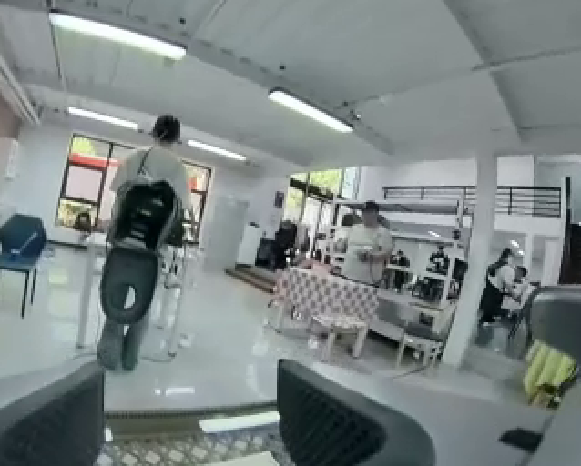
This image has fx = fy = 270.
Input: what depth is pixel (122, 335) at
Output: 1.44 m
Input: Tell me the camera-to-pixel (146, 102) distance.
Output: 3.64 m
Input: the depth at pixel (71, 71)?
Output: 2.61 m
